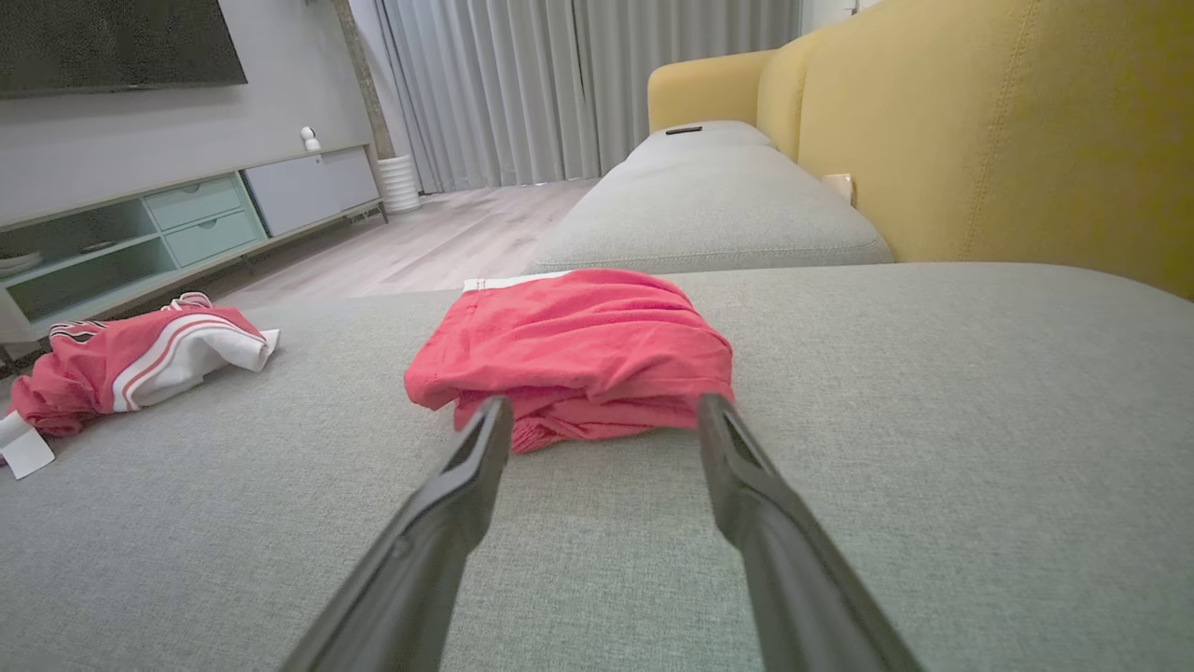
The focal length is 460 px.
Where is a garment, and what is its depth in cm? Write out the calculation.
Pixel: (586, 342)
Edges: (404, 379), (724, 339)
Apparent size = √((724 - 404)² + (379 - 339)²) = 322 px
True size ≈ 16.2 cm
Depth = focal length · true size / apparent size = 460 · 16.2 / 322 = 23.1 cm
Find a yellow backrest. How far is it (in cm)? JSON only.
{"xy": [996, 110], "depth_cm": 47.6}
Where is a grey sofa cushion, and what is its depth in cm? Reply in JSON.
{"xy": [967, 390], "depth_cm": 25.3}
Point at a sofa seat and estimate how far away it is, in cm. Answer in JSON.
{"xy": [706, 203], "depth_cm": 77.8}
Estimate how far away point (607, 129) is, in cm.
363.0
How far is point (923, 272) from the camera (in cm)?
41.6
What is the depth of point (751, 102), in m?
2.537
